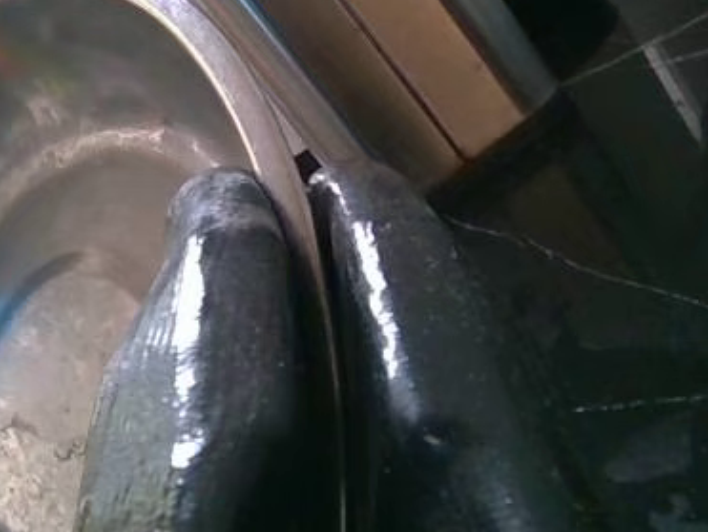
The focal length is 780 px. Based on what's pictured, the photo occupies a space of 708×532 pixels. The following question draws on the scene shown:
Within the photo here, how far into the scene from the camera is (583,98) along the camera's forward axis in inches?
12.97

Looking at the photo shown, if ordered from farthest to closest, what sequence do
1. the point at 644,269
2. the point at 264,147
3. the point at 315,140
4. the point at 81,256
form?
the point at 315,140 → the point at 644,269 → the point at 81,256 → the point at 264,147

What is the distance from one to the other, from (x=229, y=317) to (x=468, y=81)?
246mm

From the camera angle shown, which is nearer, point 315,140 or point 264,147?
point 264,147

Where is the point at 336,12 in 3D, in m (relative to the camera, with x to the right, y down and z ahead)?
(-0.007, -0.096, 0.284)

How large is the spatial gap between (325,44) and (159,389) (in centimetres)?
25.0

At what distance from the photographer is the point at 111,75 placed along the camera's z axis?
14.3cm

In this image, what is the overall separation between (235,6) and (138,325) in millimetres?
240

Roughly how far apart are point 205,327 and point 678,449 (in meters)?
0.159

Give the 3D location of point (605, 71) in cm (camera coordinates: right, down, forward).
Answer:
(10.7, -8.4, 33.8)

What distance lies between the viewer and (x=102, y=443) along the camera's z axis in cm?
6.0

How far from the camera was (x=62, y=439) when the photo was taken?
0.172 metres

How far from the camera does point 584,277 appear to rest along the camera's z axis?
0.841 ft

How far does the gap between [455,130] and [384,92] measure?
0.031m

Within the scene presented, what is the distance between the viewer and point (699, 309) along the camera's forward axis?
218 millimetres

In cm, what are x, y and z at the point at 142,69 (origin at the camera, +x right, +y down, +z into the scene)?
(-4.0, -3.7, 13.6)

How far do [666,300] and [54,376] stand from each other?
0.552ft

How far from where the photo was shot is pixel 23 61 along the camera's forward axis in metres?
0.150

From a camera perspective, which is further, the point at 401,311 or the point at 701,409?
the point at 701,409

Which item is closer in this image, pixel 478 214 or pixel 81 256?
pixel 81 256

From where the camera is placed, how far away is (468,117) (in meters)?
0.300

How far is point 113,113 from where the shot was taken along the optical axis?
152 millimetres

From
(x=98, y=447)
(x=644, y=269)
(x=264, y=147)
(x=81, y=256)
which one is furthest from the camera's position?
(x=644, y=269)
